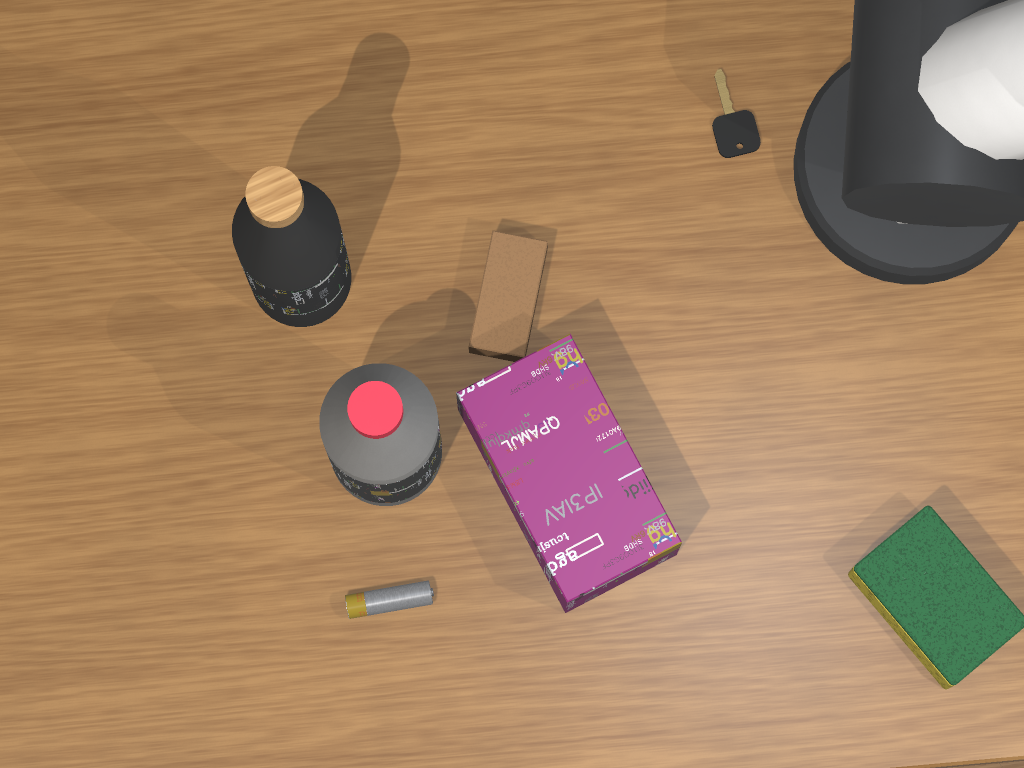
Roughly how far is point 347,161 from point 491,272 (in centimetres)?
11.5

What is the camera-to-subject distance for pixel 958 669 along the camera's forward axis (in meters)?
1.91

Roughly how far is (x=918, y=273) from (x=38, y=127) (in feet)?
1.75

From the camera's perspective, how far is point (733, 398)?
6.489 feet

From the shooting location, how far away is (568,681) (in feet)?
6.40

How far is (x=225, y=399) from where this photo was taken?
6.489 ft

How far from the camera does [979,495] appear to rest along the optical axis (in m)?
1.97

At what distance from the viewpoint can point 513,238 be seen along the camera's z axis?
196.9 cm

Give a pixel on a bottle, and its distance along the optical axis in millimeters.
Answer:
(381, 434), 1809 millimeters

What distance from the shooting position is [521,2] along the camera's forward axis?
2.02 metres

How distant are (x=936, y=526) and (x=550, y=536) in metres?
0.23

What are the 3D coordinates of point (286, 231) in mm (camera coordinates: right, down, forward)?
(-121, -82, 1789)

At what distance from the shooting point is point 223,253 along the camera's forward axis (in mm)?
1992

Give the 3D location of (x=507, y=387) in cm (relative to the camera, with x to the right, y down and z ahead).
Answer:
(-0.3, 0.2, 191.1)

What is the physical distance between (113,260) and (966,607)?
543 millimetres

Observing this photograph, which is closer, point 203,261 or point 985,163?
point 985,163

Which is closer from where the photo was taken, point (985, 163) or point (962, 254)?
point (985, 163)
